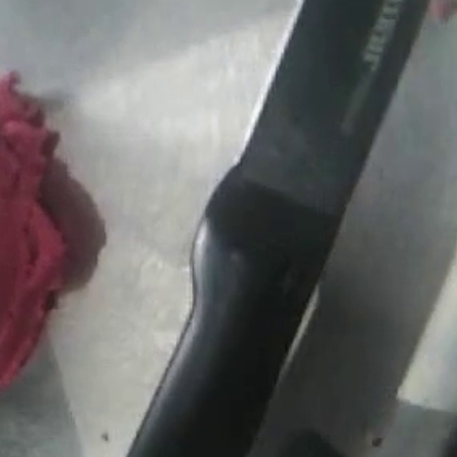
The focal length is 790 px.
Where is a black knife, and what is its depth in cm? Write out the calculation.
Location: (273, 215)
Opposite edges: (178, 343), (274, 382)
Apparent size = √((274 - 178)² + (382 - 343)²) = 104 px
True size ≈ 1.6 cm
Depth = focal length · true size / apparent size = 790 · 1.6 / 104 = 12.2 cm
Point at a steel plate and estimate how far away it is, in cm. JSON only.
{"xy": [452, 353], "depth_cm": 12.2}
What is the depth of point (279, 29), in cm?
13.9
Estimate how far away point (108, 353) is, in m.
0.164
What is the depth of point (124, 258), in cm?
16.1
